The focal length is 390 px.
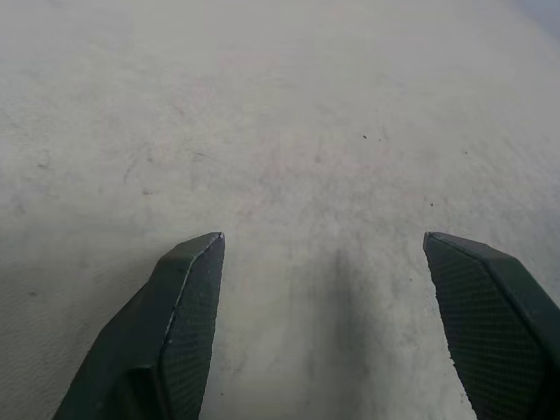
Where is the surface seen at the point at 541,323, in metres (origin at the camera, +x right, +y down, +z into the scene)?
(0.042, 0.018, 0.061)

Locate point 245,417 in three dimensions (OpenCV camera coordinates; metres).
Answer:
(-0.007, 0.044, 0.082)

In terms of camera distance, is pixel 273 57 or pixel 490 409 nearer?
pixel 490 409

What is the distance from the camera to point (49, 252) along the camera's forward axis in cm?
9.1

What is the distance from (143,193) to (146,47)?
74 millimetres

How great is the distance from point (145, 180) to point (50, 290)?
0.131 feet

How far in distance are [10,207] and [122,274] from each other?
3.3 cm

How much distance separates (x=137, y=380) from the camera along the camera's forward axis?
59 millimetres

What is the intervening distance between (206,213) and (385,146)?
93 mm

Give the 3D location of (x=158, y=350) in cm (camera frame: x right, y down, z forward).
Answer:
(-1.9, 2.2, 6.1)

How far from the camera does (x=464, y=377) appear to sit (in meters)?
0.09

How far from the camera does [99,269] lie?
0.09 meters

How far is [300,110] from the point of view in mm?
161

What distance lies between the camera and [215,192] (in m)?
0.12

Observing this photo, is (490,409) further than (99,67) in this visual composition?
No

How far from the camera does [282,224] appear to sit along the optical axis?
12.1cm

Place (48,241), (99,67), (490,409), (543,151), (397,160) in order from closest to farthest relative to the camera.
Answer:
(490,409) → (48,241) → (99,67) → (397,160) → (543,151)

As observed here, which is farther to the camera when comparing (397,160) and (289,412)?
(397,160)

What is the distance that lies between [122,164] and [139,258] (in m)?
0.03

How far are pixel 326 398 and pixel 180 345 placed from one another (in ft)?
0.14

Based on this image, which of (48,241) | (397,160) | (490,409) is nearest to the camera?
(490,409)

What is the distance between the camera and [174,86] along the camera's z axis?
143 millimetres

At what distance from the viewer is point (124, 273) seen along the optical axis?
9.2cm
